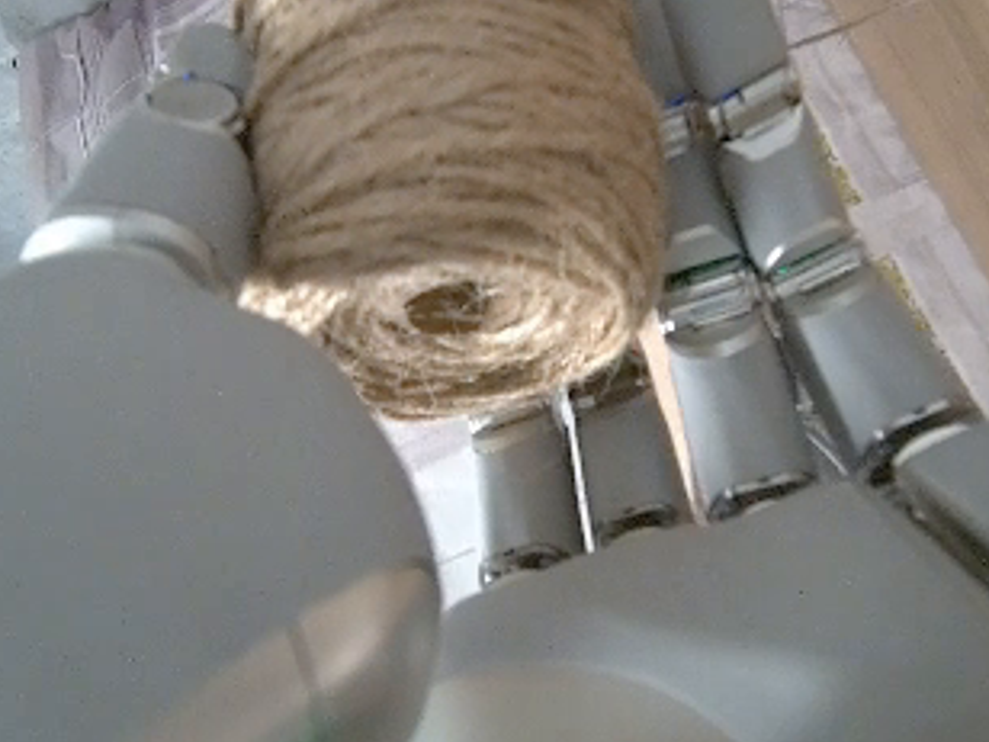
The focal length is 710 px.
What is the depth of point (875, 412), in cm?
9.2
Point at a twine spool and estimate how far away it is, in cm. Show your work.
Location: (438, 72)
Opposite edges: (248, 98), (642, 77)
Apparent size = sqrt((642 - 248)^2 + (98 - 77)^2) = 395 px
Physical size: about 5.3 cm
Distance = focal length * physical size / apparent size = 710 * 5.3 / 395 = 9.5 cm
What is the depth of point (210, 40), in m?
0.100
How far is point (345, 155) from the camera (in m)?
0.088
